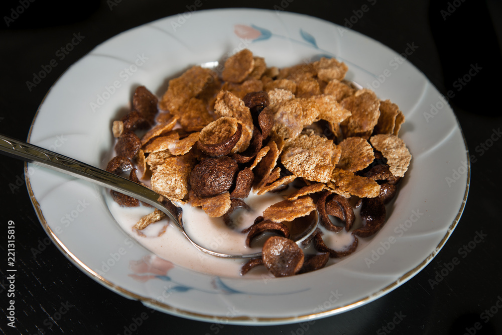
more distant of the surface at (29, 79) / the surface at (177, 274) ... the surface at (29, 79)
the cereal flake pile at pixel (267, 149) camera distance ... 26.1 cm
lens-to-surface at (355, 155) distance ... 27.2 cm
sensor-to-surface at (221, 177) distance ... 25.4 cm
